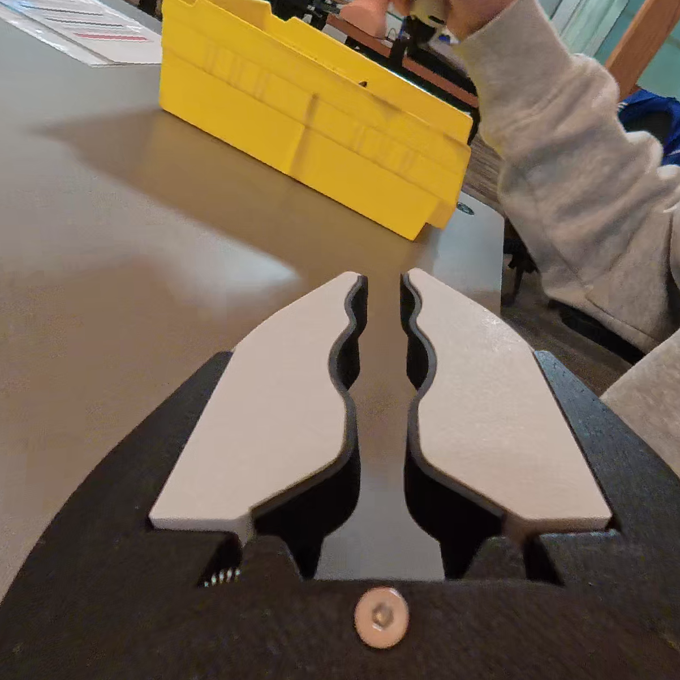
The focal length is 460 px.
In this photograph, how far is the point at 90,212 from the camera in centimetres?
27.6

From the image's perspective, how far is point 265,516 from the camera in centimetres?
6.8

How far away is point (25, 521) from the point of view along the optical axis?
15.4cm

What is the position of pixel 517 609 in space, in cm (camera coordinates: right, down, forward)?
(2.0, 3.0, 5.1)

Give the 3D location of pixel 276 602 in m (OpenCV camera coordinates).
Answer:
(-0.006, 0.029, 0.055)

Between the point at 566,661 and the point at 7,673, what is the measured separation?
0.195 feet

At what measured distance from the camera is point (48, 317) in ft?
0.695

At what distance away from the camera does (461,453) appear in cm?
7.3

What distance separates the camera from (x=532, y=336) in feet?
6.750

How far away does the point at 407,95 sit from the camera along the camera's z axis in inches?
20.26

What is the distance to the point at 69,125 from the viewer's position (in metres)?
0.342

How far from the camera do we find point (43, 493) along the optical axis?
161mm

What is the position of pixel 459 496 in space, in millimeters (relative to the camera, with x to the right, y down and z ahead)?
(18, 23, 67)
